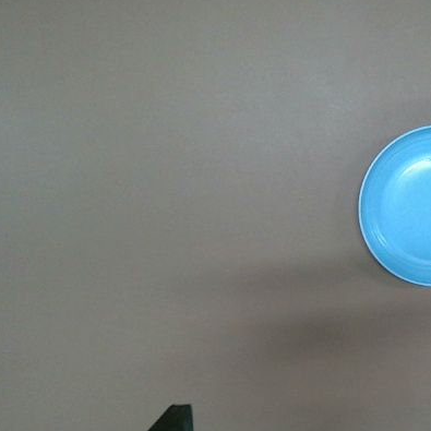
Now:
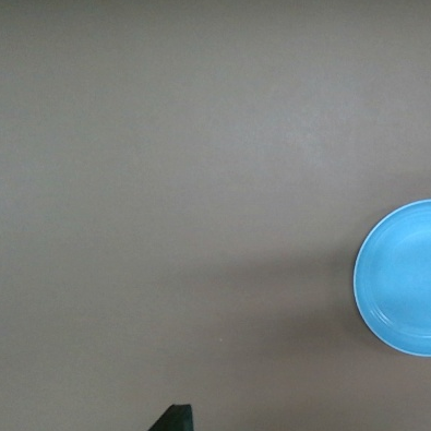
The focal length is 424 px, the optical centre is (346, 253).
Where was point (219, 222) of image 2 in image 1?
[225, 150]
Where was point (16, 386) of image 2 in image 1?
[29, 315]
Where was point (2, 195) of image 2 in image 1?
[12, 123]
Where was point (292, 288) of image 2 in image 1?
[298, 218]
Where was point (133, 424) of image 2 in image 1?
[142, 355]
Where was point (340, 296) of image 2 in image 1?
[346, 226]
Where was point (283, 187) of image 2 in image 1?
[288, 115]
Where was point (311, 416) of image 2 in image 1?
[316, 348]
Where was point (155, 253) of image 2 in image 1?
[162, 182]
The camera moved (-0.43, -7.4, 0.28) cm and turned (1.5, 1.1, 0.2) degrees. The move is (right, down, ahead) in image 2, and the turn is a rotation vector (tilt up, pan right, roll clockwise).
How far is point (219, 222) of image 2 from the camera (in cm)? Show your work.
Match in image 1: (225, 150)
Lens distortion: small
Without the rotation = (225, 150) rotated by (-1.5, -1.1, -0.2) degrees = (217, 162)
Disparity in y = 162 - 222 = -60 px
Pixels from centre = 162 - 253 = -91 px
Depth = (focal length · move down - pixels from centre · move ahead) / disparity = (424 · (-7.4) - (-91) · 0.28) / (-60) = (-3137.6 - (-25.48)) / (-60) = -3112.12 / (-60) = 51.9 cm
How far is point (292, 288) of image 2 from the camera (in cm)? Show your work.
Match in image 1: (298, 218)
Lens distortion: small
Without the rotation = (298, 218) rotated by (-1.5, -1.1, -0.2) degrees = (290, 229)
Disparity in y = 229 - 288 = -59 px
Pixels from centre = 229 - 253 = -24 px
Depth = (focal length · move down - pixels from centre · move ahead) / disparity = (424 · (-7.4) - (-24) · 0.28) / (-59) = (-3137.6 - (-6.72)) / (-59) = -3130.88 / (-59) = 53.1 cm
